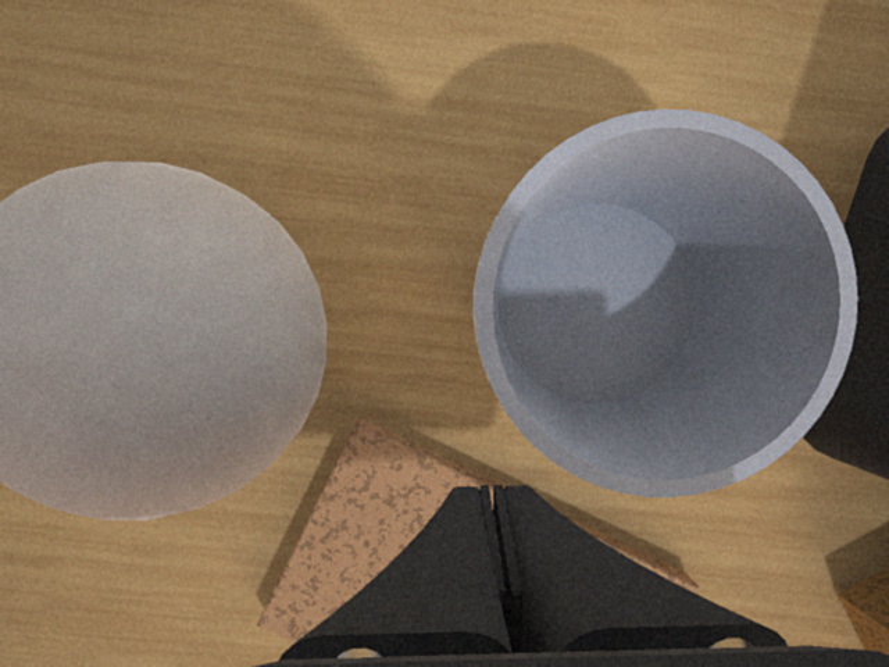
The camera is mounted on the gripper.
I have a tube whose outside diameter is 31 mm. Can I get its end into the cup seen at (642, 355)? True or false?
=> true
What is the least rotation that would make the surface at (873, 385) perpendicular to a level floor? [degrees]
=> 0
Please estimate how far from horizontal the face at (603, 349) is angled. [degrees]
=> 0
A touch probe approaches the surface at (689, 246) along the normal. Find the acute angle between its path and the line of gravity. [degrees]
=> 76
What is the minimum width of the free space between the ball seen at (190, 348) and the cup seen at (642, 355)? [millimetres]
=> 29
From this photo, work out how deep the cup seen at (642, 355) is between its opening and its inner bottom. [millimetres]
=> 43
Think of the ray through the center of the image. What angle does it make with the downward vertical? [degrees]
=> 4
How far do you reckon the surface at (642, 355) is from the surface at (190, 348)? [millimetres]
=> 102
